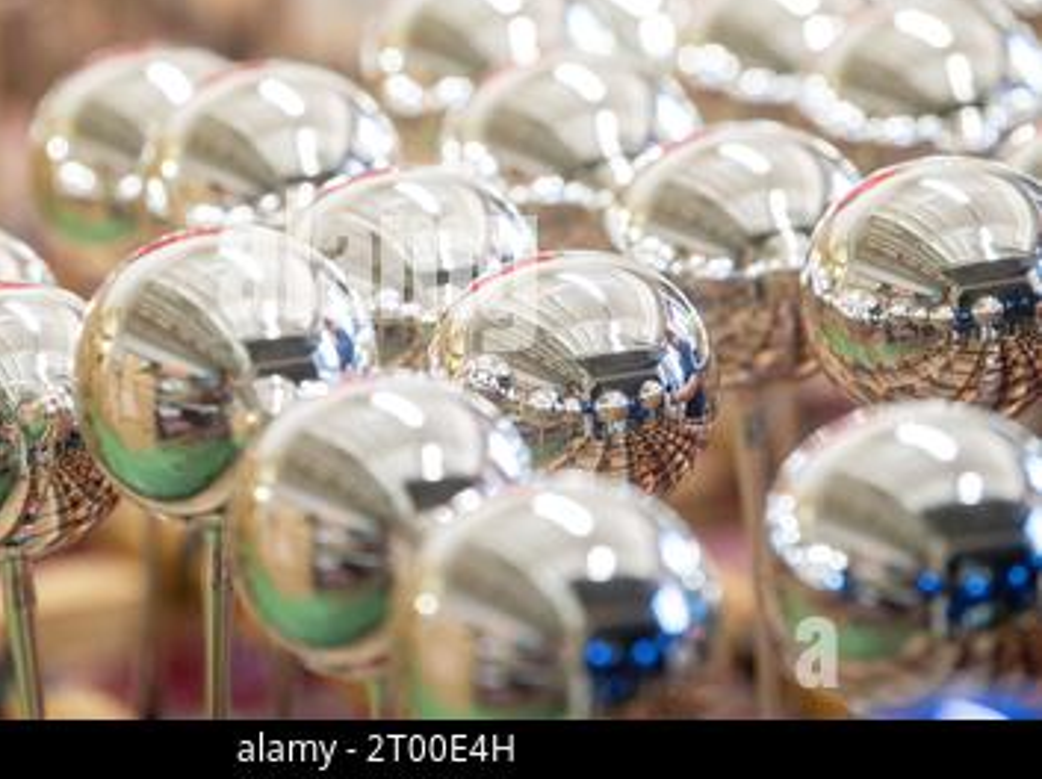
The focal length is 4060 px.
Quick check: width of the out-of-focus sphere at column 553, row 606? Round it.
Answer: It's about 2 in across.
